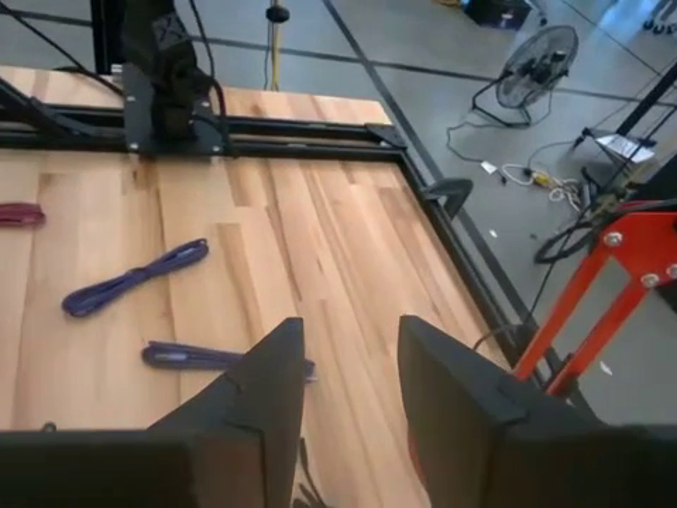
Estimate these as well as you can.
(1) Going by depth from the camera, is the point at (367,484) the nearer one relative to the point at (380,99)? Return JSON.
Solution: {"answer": true}
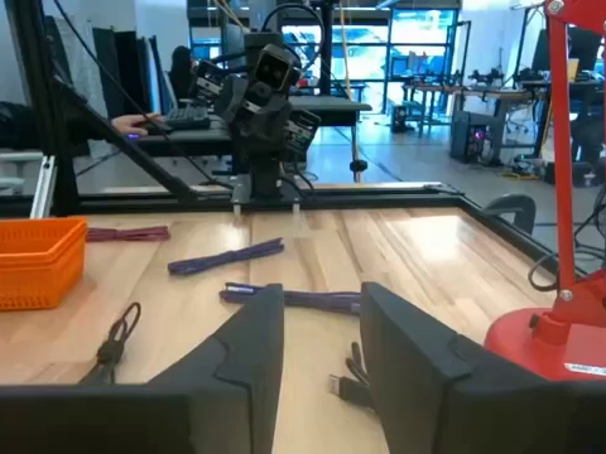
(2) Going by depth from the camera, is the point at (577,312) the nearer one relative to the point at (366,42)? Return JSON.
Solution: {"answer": true}
